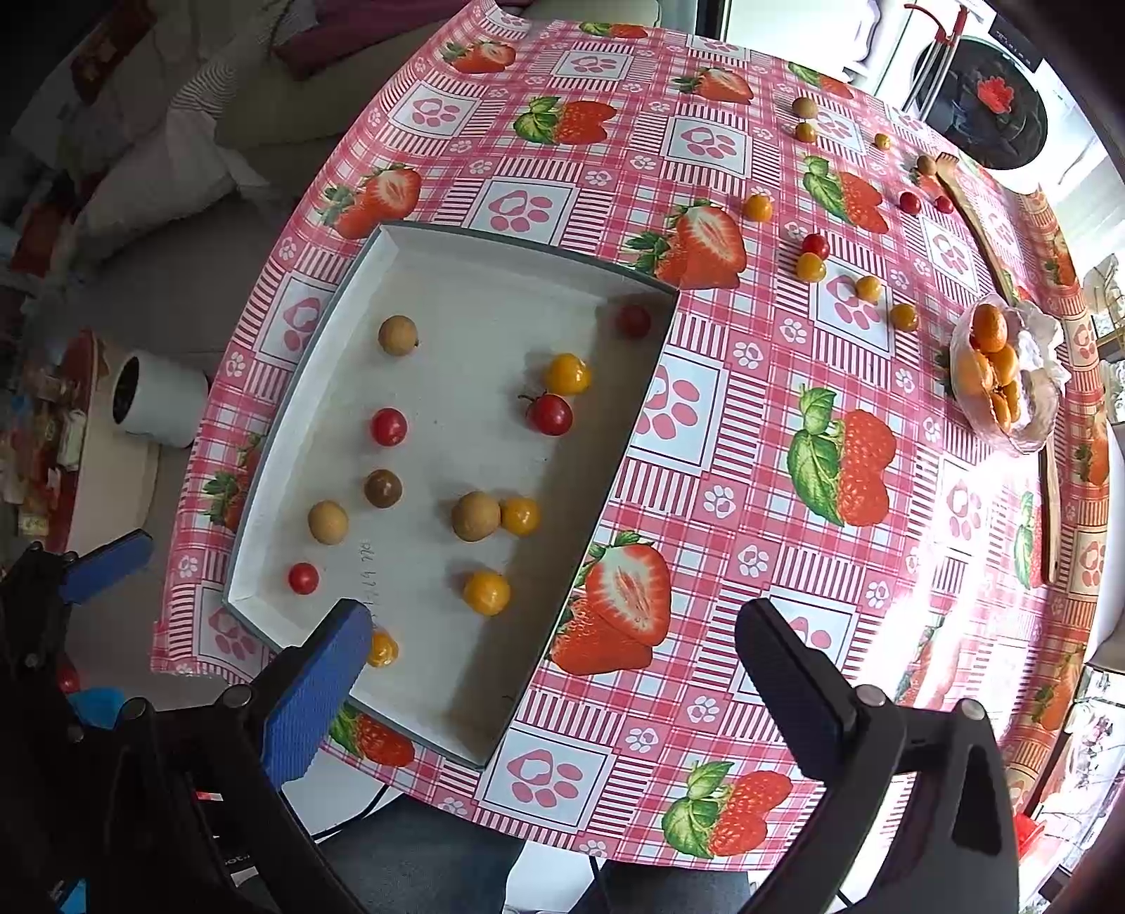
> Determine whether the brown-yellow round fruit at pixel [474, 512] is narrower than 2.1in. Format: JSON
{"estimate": true}
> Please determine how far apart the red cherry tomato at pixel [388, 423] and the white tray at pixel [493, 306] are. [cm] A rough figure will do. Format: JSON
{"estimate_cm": 10}
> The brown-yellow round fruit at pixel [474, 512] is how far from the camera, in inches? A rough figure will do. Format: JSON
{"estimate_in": 9}
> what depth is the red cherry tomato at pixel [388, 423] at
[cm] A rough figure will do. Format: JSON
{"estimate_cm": 24}
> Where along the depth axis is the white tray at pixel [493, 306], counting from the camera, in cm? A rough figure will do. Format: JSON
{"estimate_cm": 26}
